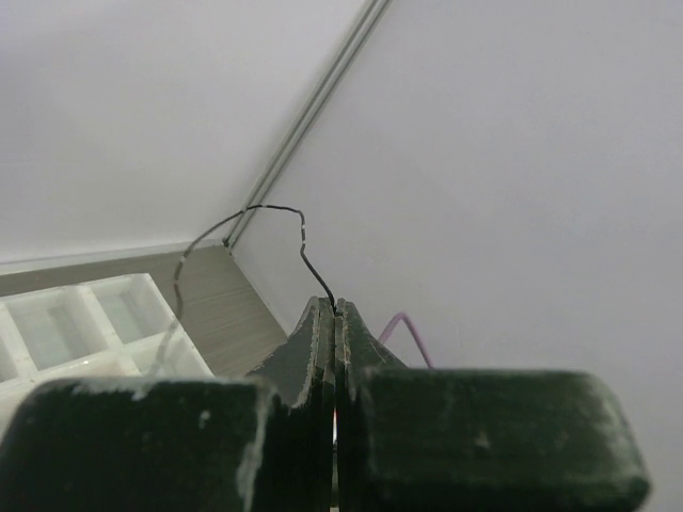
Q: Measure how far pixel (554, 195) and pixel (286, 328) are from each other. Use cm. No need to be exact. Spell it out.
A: sixty-six centimetres
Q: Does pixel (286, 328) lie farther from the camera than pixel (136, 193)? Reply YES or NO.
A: YES
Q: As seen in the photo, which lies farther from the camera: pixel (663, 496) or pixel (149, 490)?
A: pixel (663, 496)
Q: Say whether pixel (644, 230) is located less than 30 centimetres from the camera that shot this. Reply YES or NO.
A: NO
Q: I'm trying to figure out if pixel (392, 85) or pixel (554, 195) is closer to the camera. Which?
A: pixel (554, 195)
